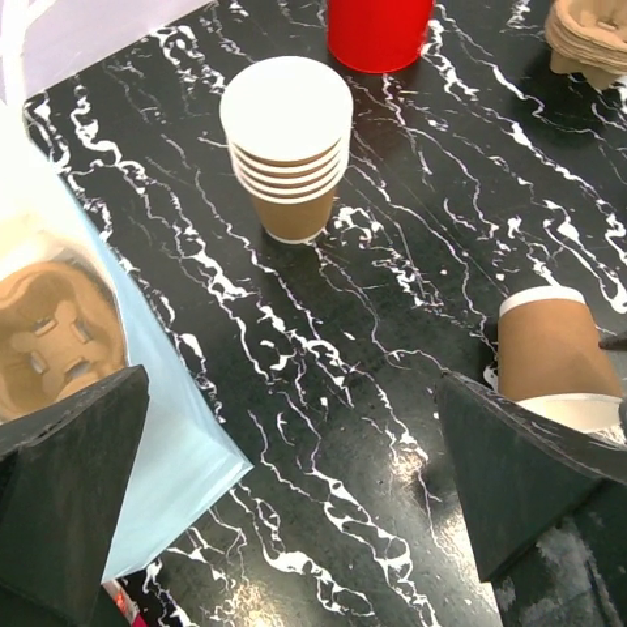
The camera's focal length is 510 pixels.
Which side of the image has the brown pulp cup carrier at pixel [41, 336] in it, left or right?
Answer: Left.
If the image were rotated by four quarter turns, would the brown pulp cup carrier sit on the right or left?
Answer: Left.
